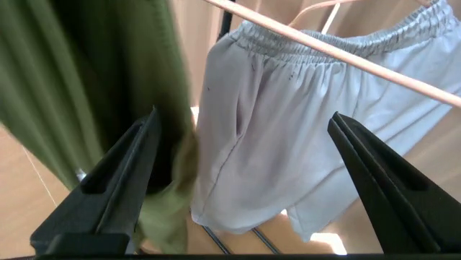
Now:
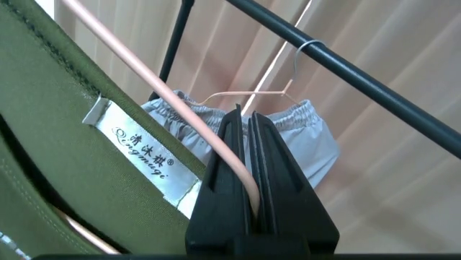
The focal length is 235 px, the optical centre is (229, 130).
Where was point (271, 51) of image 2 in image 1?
out of view
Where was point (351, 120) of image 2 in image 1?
out of view
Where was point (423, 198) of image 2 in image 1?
out of view
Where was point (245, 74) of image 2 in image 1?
out of view
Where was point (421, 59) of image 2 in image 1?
out of view
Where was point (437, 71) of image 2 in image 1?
out of view
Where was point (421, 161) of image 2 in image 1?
out of view
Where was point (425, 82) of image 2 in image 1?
out of view
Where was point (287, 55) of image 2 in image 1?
out of view
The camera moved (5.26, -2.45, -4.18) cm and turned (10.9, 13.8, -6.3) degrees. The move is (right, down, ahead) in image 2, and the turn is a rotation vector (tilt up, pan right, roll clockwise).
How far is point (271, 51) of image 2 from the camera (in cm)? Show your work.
In image 1: out of view, so can't triangulate
Depth: about 52.6 cm
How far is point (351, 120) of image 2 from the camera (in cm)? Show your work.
In image 1: out of view, so can't triangulate
Depth: about 48.5 cm
